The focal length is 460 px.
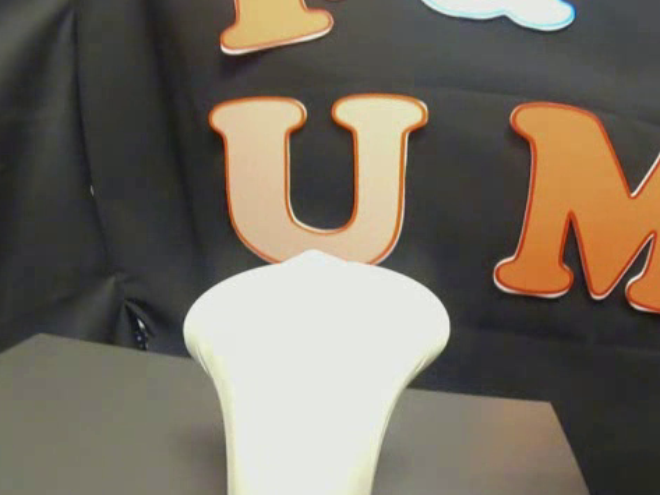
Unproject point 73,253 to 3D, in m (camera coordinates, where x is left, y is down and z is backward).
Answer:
(0.460, -0.008, -0.739)

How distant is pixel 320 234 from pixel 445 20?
0.450m

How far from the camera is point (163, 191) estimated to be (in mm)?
798

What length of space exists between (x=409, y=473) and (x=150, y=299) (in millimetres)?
735

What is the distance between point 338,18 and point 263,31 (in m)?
0.125

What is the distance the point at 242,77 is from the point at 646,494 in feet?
3.552

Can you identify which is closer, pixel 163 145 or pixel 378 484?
pixel 378 484

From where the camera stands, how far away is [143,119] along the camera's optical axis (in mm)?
763

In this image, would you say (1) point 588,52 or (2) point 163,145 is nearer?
(1) point 588,52

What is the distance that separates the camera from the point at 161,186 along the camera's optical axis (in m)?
0.795

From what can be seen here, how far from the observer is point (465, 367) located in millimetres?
662

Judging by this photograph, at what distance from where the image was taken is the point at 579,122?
563 mm

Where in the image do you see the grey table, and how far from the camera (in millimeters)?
(57, 462), 224 millimeters

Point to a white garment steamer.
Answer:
[302,420]

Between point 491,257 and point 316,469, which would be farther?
point 491,257

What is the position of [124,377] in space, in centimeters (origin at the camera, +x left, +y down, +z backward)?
(18.2, 12.6, -35.9)

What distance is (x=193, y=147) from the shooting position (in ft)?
2.511

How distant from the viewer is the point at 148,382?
0.350 meters

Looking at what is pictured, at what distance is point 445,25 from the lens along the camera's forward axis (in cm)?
61.0
